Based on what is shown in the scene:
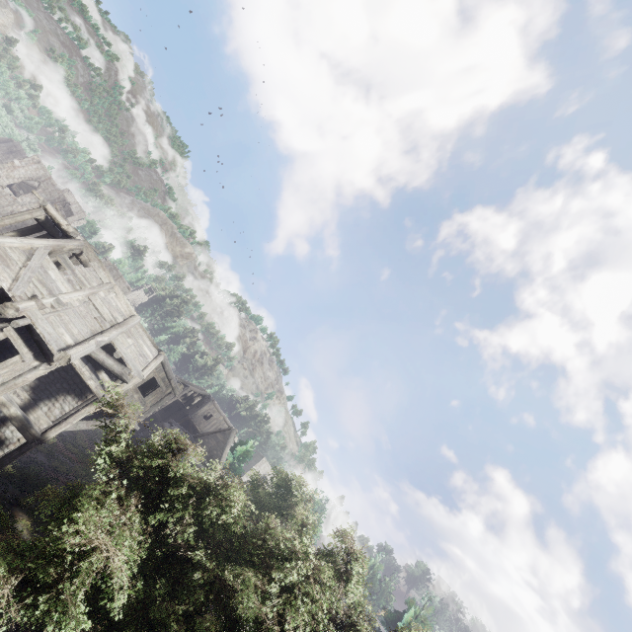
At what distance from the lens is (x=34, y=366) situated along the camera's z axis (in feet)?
37.8

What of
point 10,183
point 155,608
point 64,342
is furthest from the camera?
point 10,183

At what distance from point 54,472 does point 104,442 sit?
48.9 ft

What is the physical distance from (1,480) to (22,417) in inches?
206

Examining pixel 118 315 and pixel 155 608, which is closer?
pixel 155 608

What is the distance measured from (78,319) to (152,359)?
445 cm

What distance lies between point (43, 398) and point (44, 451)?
303 inches

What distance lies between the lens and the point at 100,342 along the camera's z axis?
13.4m

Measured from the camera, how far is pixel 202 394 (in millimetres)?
37906

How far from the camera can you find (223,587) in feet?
24.1

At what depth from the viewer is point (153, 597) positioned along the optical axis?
693cm

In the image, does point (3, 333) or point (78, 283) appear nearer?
point (3, 333)

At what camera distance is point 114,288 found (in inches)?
656

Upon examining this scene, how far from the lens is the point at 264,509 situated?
16.7 meters

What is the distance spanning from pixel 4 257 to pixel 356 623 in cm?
1648

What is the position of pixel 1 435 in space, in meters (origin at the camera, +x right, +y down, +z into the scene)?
(-14.26, 5.44, 14.33)

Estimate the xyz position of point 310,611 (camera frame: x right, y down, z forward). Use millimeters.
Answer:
(-130, 7082, 7566)

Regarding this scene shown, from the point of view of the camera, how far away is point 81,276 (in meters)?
14.8

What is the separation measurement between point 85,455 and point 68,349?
16240mm

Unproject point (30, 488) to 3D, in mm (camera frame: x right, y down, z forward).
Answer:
(-14503, 8742, 16031)

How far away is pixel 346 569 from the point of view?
9.89 meters

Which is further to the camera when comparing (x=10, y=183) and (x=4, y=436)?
(x=10, y=183)

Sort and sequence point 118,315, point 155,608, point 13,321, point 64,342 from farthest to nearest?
point 118,315 → point 64,342 → point 13,321 → point 155,608
